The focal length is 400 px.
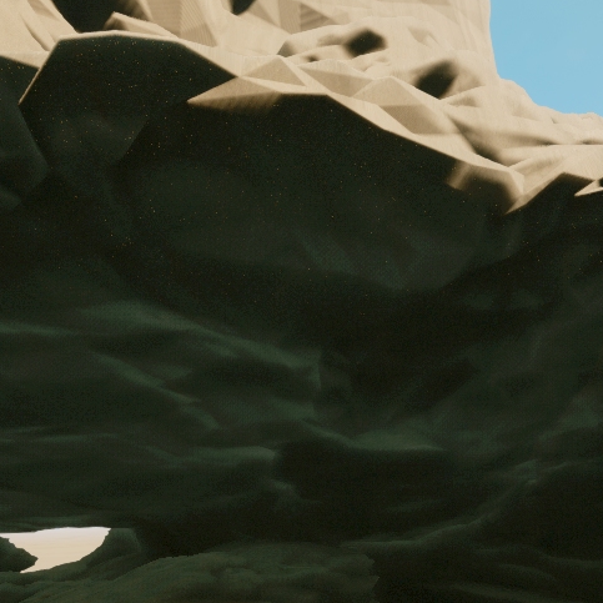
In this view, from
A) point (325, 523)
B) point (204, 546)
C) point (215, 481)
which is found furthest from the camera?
point (204, 546)

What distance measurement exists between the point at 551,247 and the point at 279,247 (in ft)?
12.4

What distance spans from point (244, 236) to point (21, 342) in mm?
3320

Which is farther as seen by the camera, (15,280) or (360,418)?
(360,418)

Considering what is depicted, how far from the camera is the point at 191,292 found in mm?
5266

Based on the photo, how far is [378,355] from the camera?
639 cm

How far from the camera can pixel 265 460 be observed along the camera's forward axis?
10347 millimetres

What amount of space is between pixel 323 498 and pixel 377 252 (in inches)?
257

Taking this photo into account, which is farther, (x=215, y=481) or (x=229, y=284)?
(x=215, y=481)

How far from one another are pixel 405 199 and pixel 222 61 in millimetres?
2623

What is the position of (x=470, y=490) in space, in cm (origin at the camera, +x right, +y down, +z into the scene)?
(412, 462, 935)

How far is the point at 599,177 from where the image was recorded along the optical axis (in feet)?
17.3

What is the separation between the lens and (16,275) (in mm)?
4541

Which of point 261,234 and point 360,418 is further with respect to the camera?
point 360,418

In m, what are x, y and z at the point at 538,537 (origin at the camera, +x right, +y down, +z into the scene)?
(6.31, 6.29, 10.06)

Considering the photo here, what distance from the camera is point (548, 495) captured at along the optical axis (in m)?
9.89

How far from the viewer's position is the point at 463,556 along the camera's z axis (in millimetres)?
12090

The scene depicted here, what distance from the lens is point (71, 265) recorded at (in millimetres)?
4625

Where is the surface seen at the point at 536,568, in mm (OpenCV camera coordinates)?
(7015, 7997, 11224)

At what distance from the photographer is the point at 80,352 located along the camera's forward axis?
18.8 ft

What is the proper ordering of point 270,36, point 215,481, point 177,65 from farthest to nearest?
point 270,36, point 215,481, point 177,65

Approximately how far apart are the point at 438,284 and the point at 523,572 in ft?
38.3

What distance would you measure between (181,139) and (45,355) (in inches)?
145
